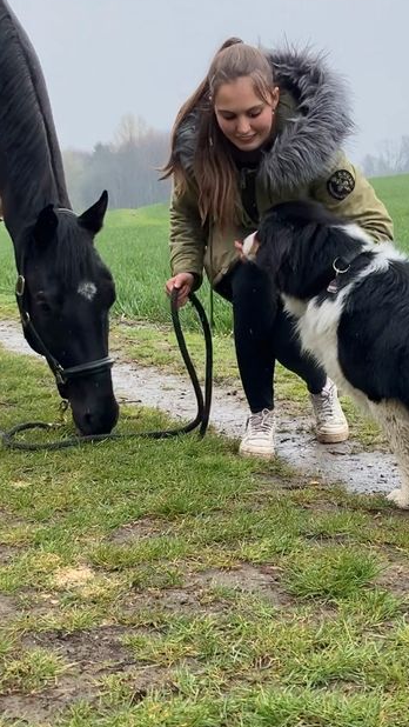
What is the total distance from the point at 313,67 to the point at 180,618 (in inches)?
103

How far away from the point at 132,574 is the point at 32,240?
2.07 meters

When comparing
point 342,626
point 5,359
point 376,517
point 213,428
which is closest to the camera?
point 342,626

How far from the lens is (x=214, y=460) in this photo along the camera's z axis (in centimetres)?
364

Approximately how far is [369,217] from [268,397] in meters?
1.06

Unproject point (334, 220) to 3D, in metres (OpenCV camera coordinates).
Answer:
(0.57, -0.63, 3.44)

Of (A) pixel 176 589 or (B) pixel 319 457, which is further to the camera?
(B) pixel 319 457

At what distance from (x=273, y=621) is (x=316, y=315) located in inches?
61.8

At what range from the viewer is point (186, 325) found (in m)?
8.48

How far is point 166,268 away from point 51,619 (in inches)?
466

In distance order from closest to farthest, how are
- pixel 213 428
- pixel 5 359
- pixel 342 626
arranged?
1. pixel 342 626
2. pixel 213 428
3. pixel 5 359

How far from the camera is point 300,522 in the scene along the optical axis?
9.49 feet

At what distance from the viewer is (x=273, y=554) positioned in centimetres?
262

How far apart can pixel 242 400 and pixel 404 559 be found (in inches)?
112

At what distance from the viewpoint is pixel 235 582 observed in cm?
241

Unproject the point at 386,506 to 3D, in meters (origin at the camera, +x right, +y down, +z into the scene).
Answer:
(0.75, 0.59, 3.25)

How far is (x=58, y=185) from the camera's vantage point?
427 centimetres

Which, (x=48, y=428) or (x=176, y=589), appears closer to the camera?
(x=176, y=589)

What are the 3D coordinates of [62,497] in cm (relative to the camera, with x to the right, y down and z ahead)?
(-57, 54, 315)

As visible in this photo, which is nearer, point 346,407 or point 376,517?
point 376,517

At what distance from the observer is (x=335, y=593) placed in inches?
91.2

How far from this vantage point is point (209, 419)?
15.8ft

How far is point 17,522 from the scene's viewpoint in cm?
292
